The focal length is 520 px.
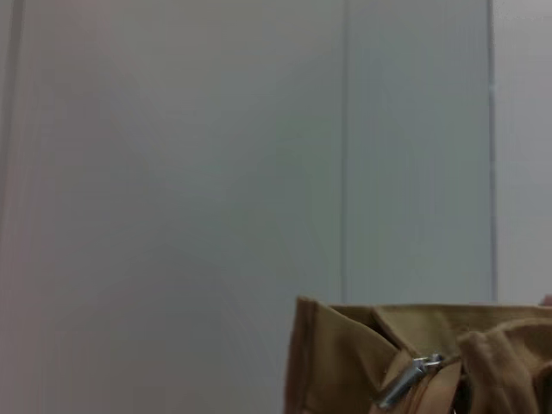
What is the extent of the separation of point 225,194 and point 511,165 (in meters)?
0.589

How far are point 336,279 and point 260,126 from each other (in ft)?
0.710

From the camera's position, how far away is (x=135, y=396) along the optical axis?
1.571 ft

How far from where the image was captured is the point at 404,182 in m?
0.765

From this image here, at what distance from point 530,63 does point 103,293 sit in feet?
2.588

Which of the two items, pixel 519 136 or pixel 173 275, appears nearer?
pixel 173 275

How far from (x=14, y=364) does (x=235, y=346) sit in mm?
213

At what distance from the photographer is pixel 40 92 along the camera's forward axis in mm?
438

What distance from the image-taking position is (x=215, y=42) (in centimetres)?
55.3

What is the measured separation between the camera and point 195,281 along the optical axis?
1.718 ft

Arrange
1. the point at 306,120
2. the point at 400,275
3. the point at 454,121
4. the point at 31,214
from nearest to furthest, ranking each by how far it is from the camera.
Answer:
the point at 31,214, the point at 306,120, the point at 400,275, the point at 454,121

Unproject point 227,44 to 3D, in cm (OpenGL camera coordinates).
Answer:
(-4.6, 17.6, -56.4)

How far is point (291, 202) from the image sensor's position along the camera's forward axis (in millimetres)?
616

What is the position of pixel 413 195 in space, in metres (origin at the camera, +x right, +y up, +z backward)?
(0.212, 0.021, -0.778)

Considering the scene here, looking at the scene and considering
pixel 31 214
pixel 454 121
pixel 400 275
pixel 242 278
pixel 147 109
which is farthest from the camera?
pixel 454 121

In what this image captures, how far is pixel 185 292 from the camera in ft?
1.694

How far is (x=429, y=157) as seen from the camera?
81.0 cm

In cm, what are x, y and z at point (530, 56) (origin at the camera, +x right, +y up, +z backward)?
(43.6, 25.6, -88.8)

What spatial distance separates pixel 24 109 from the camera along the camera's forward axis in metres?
0.430

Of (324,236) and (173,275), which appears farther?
(324,236)

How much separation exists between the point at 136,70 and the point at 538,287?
0.728m

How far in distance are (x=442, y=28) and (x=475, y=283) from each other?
419mm

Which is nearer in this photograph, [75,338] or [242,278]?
[75,338]
